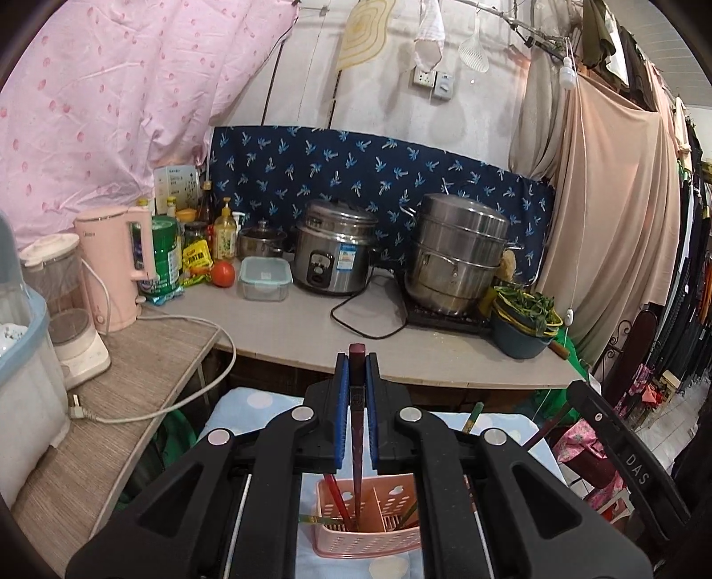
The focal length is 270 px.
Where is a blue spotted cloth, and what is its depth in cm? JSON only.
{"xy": [243, 411], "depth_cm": 42.6}
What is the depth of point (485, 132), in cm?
96.1
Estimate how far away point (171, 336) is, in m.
0.452
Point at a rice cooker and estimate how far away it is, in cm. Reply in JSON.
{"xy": [337, 234], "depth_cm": 75.3}
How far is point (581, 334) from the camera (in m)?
1.018
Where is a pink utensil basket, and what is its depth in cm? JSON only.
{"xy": [394, 491], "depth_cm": 24.5}
